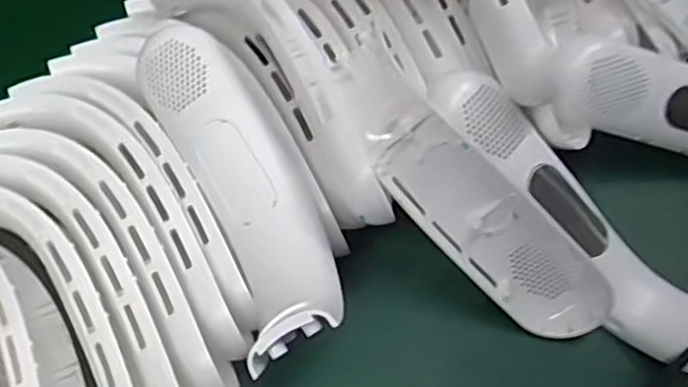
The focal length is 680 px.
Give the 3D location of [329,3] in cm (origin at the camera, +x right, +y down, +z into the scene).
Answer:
(-1.0, -11.7, 41.4)

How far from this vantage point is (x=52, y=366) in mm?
348

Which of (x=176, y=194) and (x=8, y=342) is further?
(x=176, y=194)

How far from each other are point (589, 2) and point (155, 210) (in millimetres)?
285

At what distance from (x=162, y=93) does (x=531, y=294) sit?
0.744 ft

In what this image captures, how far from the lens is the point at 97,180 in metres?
0.349

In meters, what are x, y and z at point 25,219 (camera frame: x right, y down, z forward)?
(-0.162, 0.013, 0.339)

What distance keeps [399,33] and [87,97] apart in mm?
182

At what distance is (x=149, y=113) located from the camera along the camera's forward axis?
1.195 ft

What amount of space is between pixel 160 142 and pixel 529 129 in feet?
0.659

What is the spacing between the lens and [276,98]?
0.374 meters

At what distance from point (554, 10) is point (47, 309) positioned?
1.130 feet

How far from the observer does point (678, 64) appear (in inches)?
15.73

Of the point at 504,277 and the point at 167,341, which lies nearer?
the point at 167,341

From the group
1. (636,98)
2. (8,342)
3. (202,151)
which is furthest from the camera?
(636,98)

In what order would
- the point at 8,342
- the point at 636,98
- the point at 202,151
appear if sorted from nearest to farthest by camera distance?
the point at 8,342, the point at 202,151, the point at 636,98

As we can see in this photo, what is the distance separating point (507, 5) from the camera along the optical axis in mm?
348

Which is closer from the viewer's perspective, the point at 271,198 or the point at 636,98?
the point at 271,198

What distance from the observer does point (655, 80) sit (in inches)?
15.08

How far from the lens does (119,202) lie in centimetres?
34.3

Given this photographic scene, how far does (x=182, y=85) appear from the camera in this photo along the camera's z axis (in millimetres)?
353

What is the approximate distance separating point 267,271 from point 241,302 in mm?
19

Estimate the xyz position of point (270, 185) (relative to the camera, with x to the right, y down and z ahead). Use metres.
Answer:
(-0.037, -0.004, 0.333)
